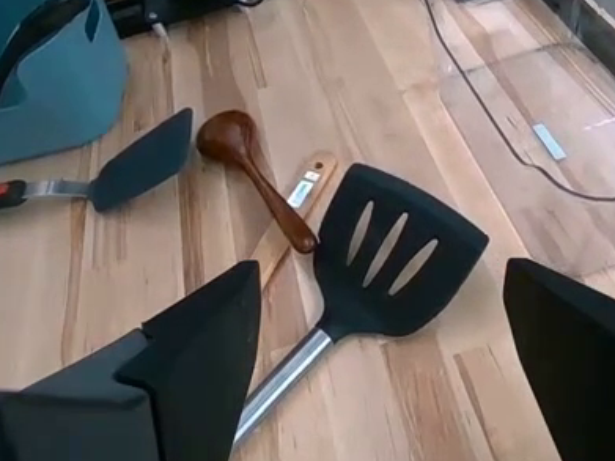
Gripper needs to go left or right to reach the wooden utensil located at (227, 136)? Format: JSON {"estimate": "left"}
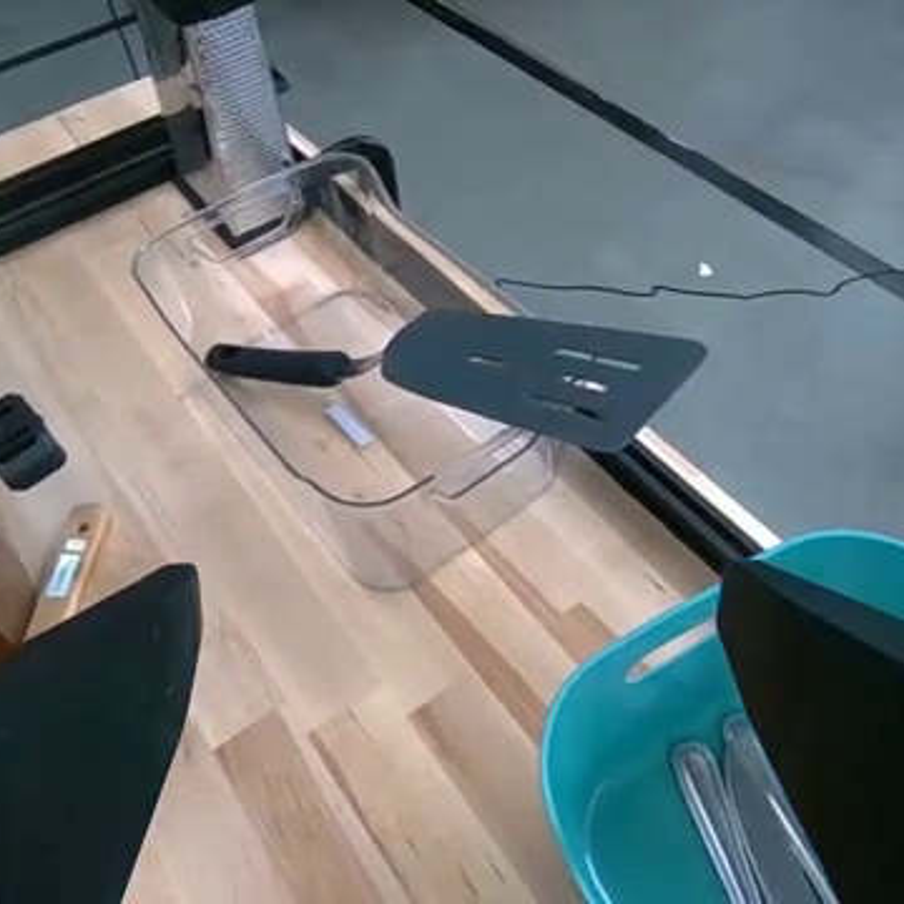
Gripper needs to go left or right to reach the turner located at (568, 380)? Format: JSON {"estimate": "right"}
